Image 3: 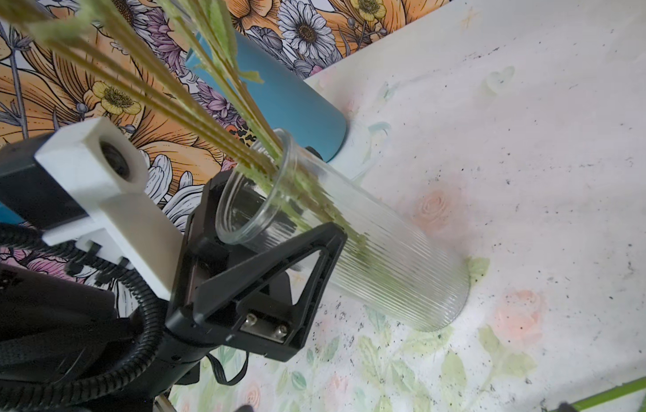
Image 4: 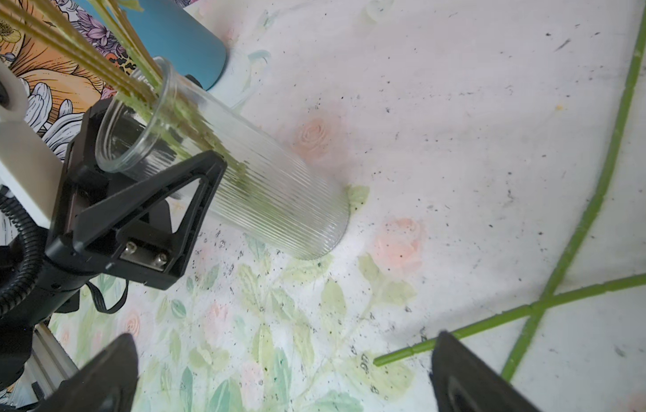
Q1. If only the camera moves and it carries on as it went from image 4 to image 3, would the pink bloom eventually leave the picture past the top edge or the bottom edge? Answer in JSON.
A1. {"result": "the bottom edge"}

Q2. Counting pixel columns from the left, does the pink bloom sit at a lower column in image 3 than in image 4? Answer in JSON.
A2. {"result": "no"}

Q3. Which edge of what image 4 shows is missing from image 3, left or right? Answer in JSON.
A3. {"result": "right"}

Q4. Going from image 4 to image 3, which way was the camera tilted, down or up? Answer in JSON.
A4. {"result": "up"}

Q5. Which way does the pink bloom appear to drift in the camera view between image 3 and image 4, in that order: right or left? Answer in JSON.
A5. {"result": "left"}

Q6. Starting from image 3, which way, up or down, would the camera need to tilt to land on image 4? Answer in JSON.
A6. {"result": "down"}

